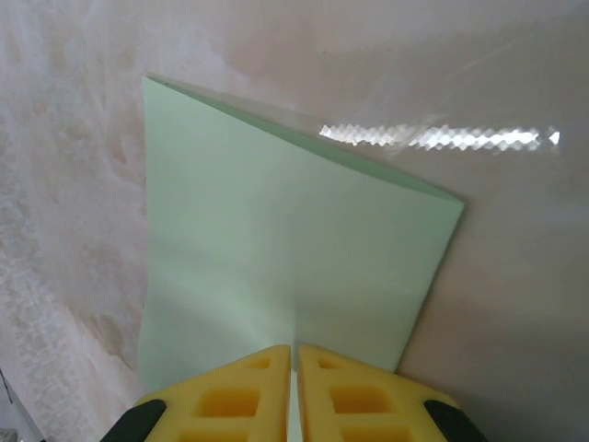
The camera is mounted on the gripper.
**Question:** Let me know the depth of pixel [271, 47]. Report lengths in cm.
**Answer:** 7.4 centimetres

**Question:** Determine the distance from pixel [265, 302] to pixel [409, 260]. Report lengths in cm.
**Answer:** 4.4 centimetres

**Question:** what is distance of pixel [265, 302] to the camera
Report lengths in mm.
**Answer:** 96 millimetres

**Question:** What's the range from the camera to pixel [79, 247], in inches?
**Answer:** 7.0 inches

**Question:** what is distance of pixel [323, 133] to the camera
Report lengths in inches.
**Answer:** 2.8 inches

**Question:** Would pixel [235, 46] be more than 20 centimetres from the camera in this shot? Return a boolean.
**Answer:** False

